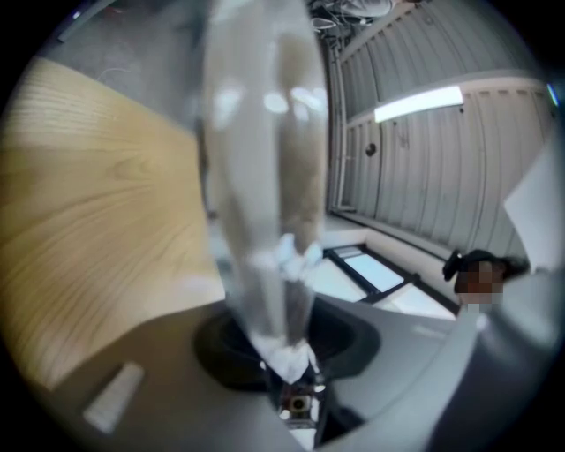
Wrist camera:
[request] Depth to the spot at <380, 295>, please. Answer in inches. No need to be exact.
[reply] about 36 inches
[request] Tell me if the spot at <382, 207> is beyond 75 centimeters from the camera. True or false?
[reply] true
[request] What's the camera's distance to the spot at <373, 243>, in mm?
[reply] about 1795 millimeters
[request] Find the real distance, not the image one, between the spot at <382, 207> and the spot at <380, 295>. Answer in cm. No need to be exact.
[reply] about 154 centimeters
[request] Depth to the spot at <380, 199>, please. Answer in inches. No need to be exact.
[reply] about 75 inches
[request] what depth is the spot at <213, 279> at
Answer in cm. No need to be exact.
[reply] about 43 centimeters
